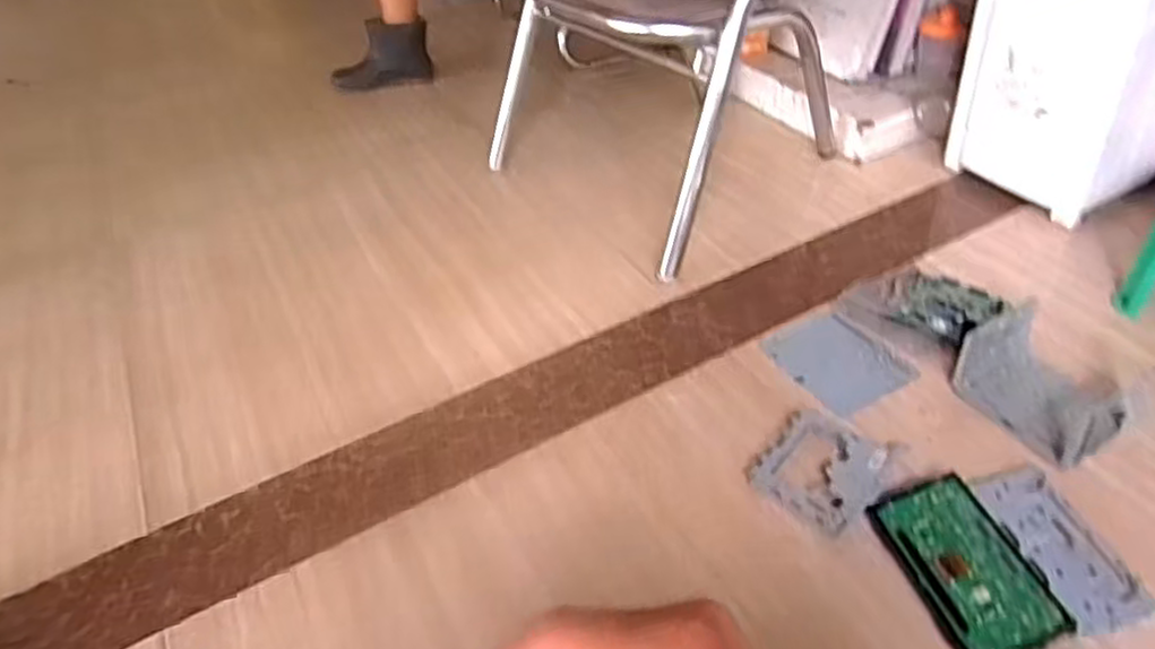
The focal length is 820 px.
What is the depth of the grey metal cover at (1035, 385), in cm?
107.1
